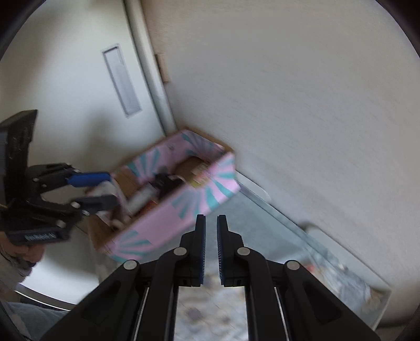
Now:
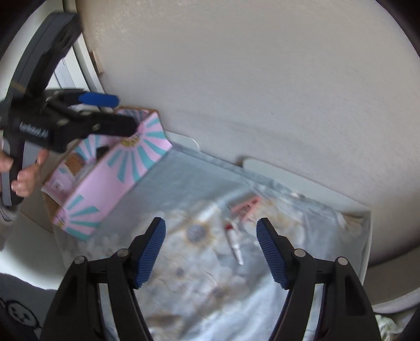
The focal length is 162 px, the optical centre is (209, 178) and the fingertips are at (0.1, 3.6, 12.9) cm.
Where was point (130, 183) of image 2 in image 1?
[188, 220]
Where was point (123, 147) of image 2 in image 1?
[192, 188]
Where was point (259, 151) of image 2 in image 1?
[327, 225]
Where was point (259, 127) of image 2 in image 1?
[334, 205]
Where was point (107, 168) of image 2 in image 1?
[170, 208]
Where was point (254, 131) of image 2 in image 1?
[328, 206]
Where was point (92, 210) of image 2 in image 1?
[143, 242]
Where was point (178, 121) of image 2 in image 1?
[253, 166]
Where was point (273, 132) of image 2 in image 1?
[345, 213]
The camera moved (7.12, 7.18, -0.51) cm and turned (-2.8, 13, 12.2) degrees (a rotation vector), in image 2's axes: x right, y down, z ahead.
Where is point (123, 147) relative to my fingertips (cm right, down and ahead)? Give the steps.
In image 1: (192, 188)
Lens distortion: too large to triangulate
Depth by eye ≈ 25.9 cm
Right of the camera ≈ -15.5 cm
Down from the camera ≈ -5.6 cm
From the fingertips = (right, down, depth) - fingertips = (-15.5, -5.6, 25.9) - (0.1, 3.6, 12.9) = (-15.6, -9.2, 13.0) cm
Between the fingers? no
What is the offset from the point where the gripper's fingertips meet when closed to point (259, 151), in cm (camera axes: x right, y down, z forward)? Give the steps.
In image 1: (327, 225)
Lens distortion: too large to triangulate
Depth by eye ≈ 27.0 cm
Right of the camera ≈ 8.8 cm
Down from the camera ≈ -4.7 cm
From the fingertips = (right, down, depth) - fingertips = (8.8, -4.7, 27.0) - (0.1, 3.6, 12.9) = (8.7, -8.3, 14.1) cm
Between the fingers? no
